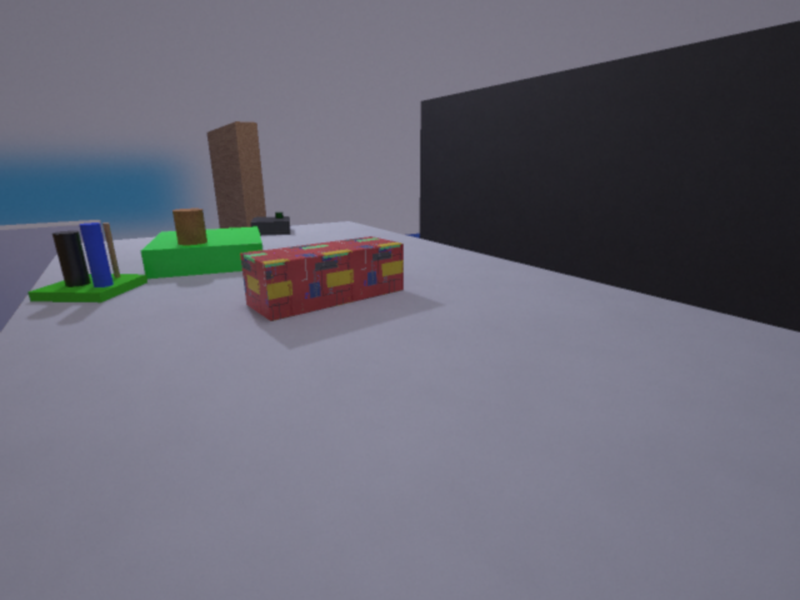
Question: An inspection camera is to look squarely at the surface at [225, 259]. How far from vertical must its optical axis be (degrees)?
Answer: 90

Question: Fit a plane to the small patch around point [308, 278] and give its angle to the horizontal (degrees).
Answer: 90

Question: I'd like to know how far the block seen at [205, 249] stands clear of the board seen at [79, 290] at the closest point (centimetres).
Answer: 1.6

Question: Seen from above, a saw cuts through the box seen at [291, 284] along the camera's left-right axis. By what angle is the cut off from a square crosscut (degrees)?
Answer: 51

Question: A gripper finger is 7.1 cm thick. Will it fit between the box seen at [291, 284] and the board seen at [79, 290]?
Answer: yes

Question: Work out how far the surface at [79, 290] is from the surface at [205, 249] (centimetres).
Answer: 14.2

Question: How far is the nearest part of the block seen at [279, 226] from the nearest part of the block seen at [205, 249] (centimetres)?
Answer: 13.7

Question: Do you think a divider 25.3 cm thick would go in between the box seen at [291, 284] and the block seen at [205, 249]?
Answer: no

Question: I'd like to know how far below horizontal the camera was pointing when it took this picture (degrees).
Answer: 18

